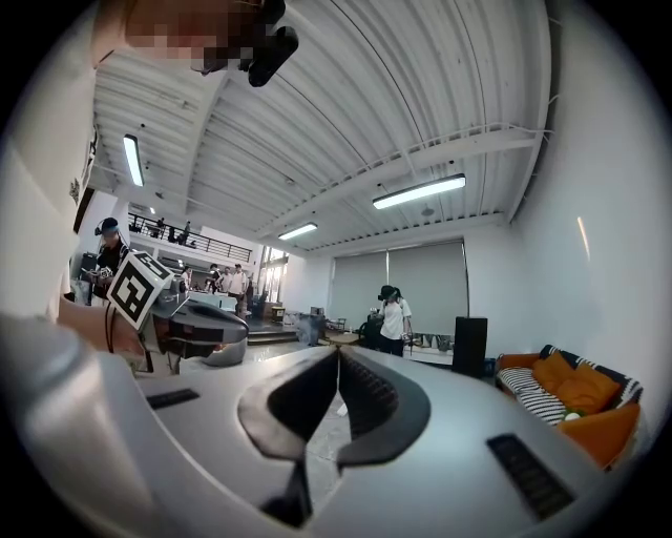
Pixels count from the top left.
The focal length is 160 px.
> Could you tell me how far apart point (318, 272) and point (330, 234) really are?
Around 1.52 metres.
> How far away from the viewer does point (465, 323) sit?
Around 1.64 metres.
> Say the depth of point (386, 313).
Around 2.34 metres.
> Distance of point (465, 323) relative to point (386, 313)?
Around 1.11 metres.
